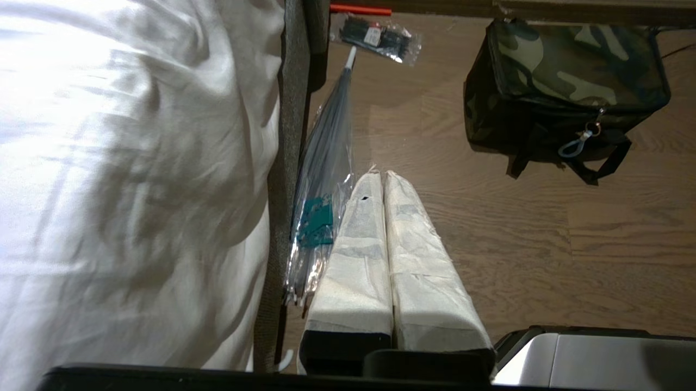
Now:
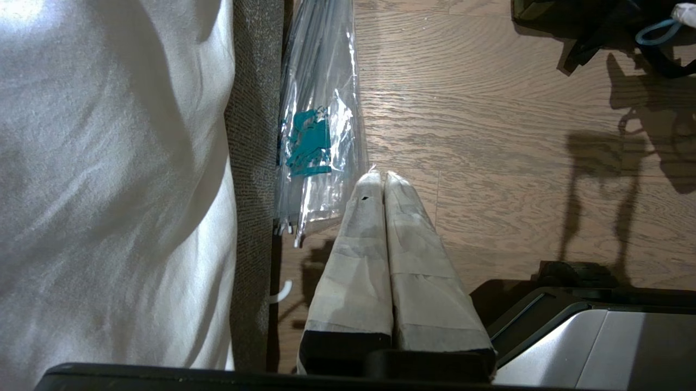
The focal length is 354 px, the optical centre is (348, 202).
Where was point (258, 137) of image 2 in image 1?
[282, 204]
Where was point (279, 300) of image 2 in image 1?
[280, 369]
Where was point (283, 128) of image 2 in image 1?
[295, 213]
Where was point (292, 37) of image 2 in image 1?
[305, 149]
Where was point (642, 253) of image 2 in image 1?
[607, 324]
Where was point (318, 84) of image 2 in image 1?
[325, 179]
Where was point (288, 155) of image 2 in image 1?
[298, 233]
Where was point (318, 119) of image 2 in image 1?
[323, 204]
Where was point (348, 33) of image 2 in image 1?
[347, 147]
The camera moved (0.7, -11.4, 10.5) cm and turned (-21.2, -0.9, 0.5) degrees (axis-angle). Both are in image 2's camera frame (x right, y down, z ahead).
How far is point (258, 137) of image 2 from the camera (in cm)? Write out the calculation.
Match in image 1: (282, 204)
Lens distortion: small
Without the rotation = (282, 204) rotated by (21.2, 0.9, -0.5) degrees = (283, 68)
Disparity in y = 68 − 137 = -69 px
Pixels from centre = 68 − 202 = -134 px
Depth = (focal length × move down − pixels from centre × move ahead) ÷ disparity = (354 × (-11.4) − (-134) × 10.5) ÷ (-69) = (-4035.6 − (-1407)) ÷ (-69) = -2628.6 ÷ (-69) = 38.1 cm
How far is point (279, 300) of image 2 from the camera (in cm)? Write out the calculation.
Match in image 1: (280, 369)
Lens distortion: small
Without the rotation = (280, 369) rotated by (21.2, 0.9, -0.5) degrees = (293, 227)
Disparity in y = 227 − 300 = -73 px
Pixels from centre = 227 − 202 = 25 px
Depth = (focal length × move down − pixels from centre × move ahead) ÷ disparity = (354 × (-11.4) − 25 × 10.5) ÷ (-73) = (-4035.6 − 262.5) ÷ (-73) = -4298.1 ÷ (-73) = 58.9 cm
